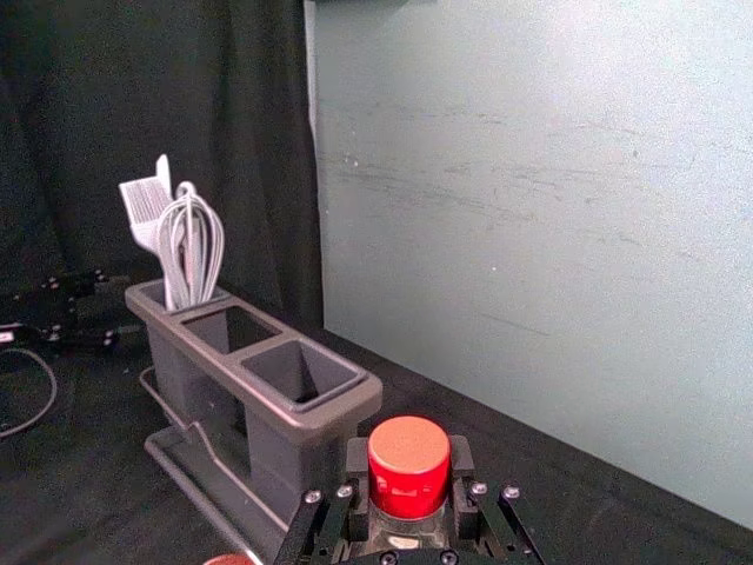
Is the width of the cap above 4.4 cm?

Nope

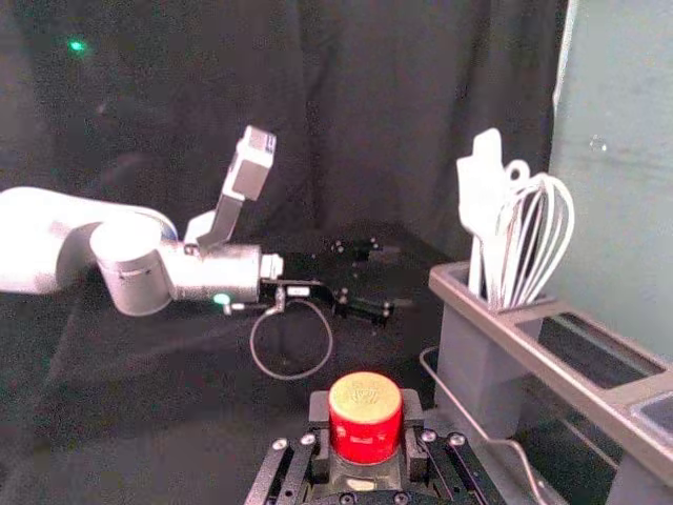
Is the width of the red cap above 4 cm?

Nope

